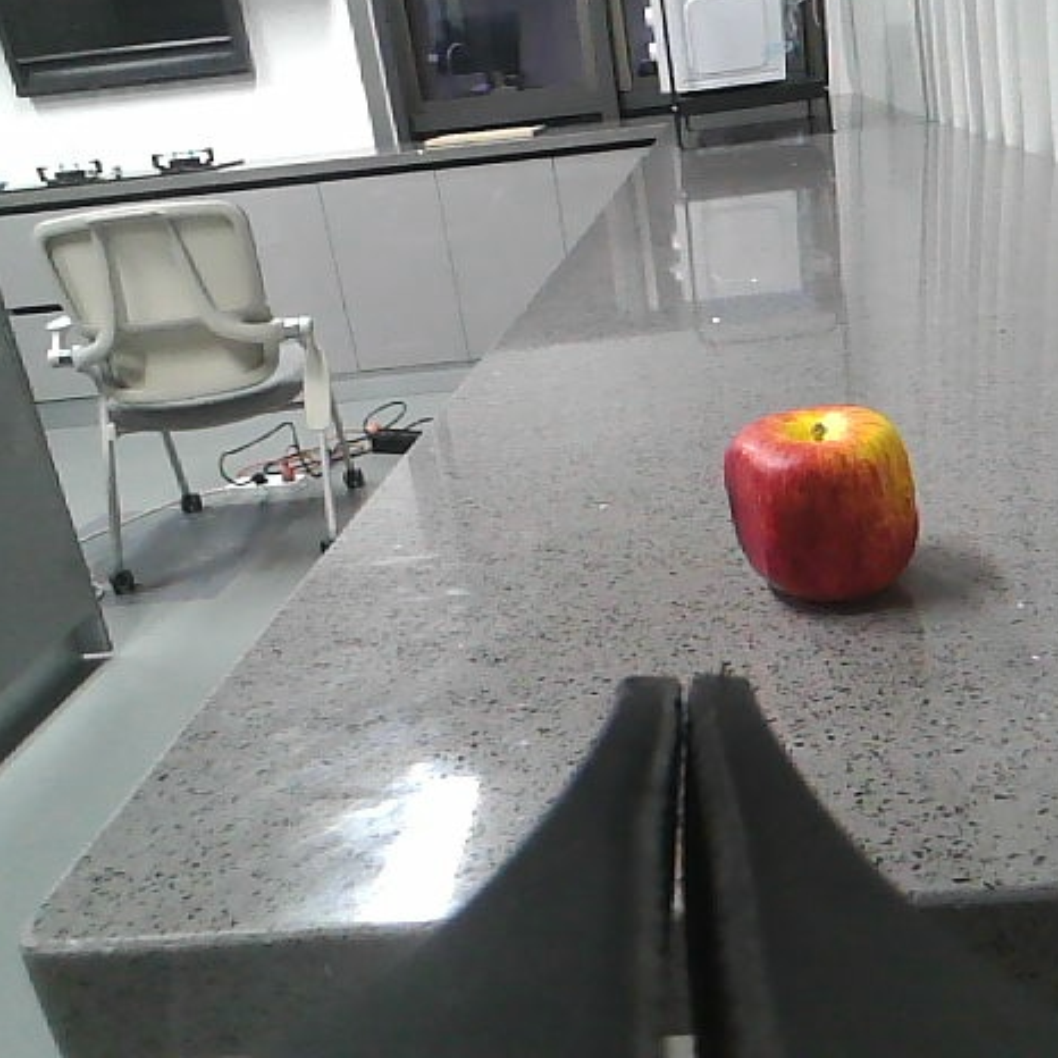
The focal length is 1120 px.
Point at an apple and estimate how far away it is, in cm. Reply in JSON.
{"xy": [816, 477], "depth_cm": 38.7}
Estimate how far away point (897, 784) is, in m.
0.310
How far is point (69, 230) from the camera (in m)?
2.377
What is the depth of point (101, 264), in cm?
243.4
